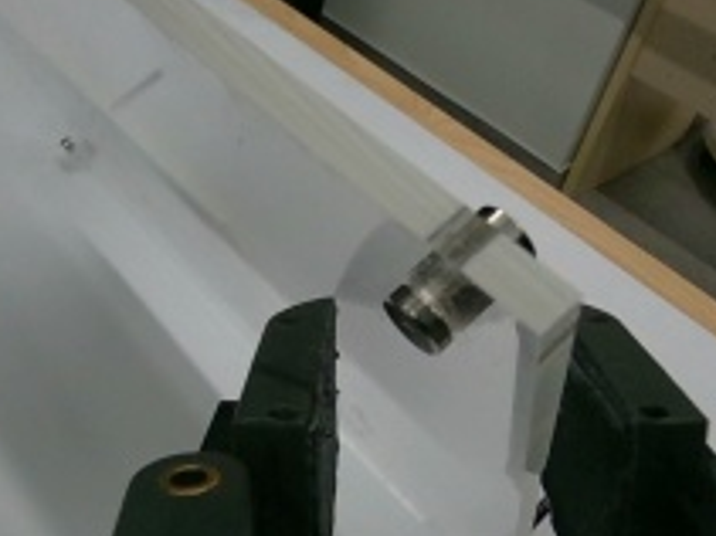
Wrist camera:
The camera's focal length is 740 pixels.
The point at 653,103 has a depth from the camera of 161.6 cm.
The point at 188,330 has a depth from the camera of 33.1 cm.
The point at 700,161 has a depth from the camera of 189.5 cm.
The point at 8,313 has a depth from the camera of 31.9 cm.
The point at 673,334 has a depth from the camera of 39.4 cm.
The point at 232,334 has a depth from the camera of 33.6 cm.
